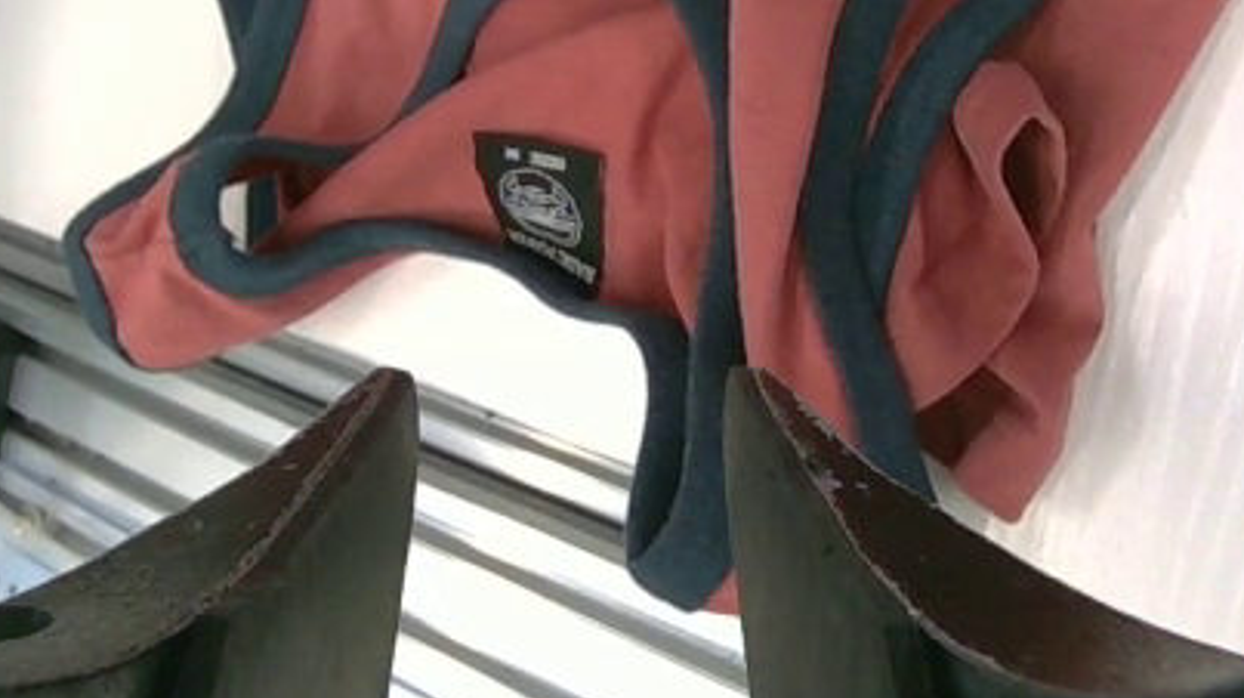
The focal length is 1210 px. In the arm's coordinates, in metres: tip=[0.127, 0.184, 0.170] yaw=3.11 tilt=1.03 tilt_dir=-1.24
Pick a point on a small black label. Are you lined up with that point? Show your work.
Small black label: at (547, 186)
Spot straight below the gripper: (870, 353)
Offset right in the image ≈ -0.092 m
Offset up in the image ≈ 0.040 m
Image right, in the arm's axes = (cos(yaw), sin(yaw)) = (cos(3.11), sin(3.11)) = (-1.000, 0.032)
Image up, in the arm's axes = (-sin(yaw), cos(yaw)) = (-0.032, -1.000)
Move = offset right × image right + offset up × image up = -0.092 × (-1.000, 0.032) + 0.040 × (-0.032, -1.000) = (0.091, -0.043) m
Goal = tip + move = (0.127, 0.184) + (0.091, -0.043) = (0.218, 0.141) m
Distance to move = √(0.091² + (-0.043)²) = 0.101 m
Lined up (within 0.02 m)? 0.101 ≥ 0.02, so no
